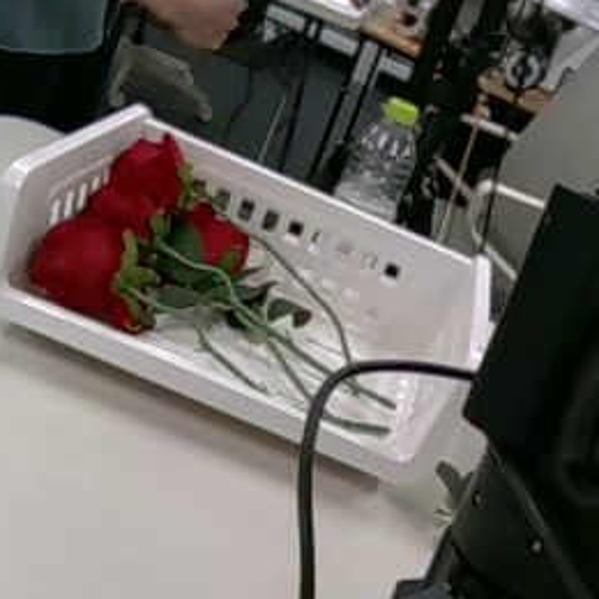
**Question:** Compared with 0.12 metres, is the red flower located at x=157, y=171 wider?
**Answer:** No.

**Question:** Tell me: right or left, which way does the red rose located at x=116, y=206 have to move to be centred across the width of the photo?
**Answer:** Right.

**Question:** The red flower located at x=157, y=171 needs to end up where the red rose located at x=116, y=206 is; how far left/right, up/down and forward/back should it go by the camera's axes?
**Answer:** 0.022 metres to the left, 0.041 metres down and 0.051 metres back.

